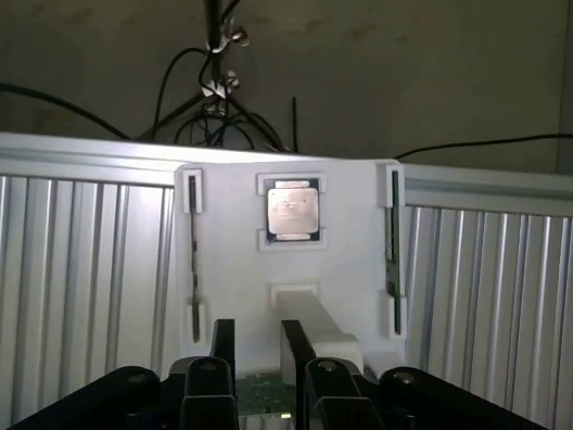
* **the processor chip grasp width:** 4.2 centimeters
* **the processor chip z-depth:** 35.1 centimeters
